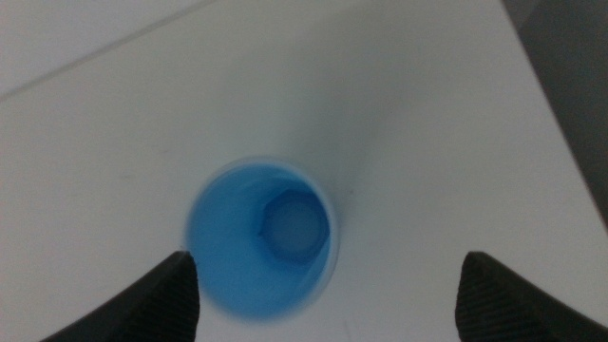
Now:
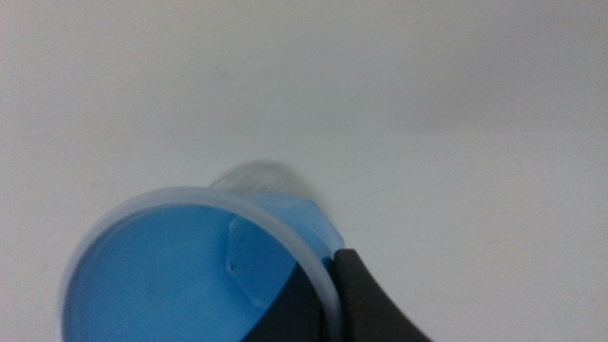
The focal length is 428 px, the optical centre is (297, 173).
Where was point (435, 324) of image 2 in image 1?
out of view
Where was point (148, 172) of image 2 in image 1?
out of view
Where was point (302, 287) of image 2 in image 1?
on the gripper
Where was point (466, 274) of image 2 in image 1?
out of view
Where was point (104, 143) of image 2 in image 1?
out of view
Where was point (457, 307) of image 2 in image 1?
out of view
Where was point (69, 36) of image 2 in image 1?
out of view
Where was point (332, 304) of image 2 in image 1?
on the gripper
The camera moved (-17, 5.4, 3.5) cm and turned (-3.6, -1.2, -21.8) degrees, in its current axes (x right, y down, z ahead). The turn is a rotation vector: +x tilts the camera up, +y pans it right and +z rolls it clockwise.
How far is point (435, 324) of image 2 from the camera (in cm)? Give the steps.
In image 1: out of view, so can't triangulate
Depth by eye ≈ 23.1 cm
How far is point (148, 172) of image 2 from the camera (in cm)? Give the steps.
In image 1: out of view, so can't triangulate
Depth by eye ≈ 27.4 cm
